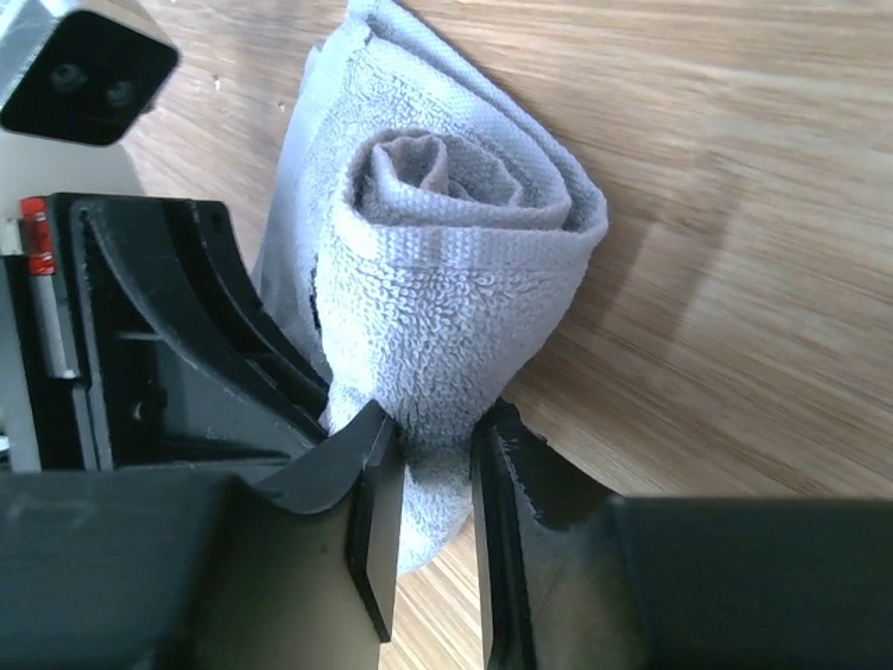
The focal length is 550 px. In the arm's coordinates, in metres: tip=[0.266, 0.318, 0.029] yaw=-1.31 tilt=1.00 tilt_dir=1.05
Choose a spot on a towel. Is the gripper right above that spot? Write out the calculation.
Towel: pixel (436, 226)
Spot straight below the gripper: (483, 386)
Offset right in the image: about 0.027 m, ignoring height (the point only appears left of the landing spot because of the viewpoint)
Offset up in the image: about 0.049 m
Image right, in the arm's axes = (cos(yaw), sin(yaw)) = (cos(-1.31), sin(-1.31)) = (0.258, -0.966)
Image up, in the arm's axes = (-sin(yaw), cos(yaw)) = (0.966, 0.258)
Move = offset right * image right + offset up * image up = 0.027 * (0.258, -0.966) + 0.049 * (0.966, 0.258) = (0.054, -0.013) m
Goal = tip + move = (0.266, 0.318) + (0.054, -0.013) = (0.320, 0.305) m
Distance to move = sqrt(0.054^2 + (-0.013)^2) = 0.056 m
Lined up (within 0.02 m)? 0.056 >= 0.02, so no
